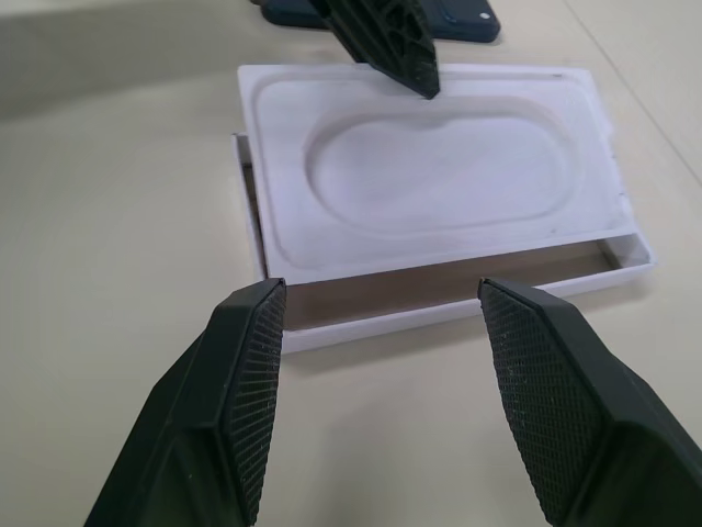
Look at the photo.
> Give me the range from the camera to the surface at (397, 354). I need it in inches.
6.4in
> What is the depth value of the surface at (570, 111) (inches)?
8.1in
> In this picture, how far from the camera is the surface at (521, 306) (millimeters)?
79mm
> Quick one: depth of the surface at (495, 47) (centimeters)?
30.4cm
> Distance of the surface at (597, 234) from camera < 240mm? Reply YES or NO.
YES
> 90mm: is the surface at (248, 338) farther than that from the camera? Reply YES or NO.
NO
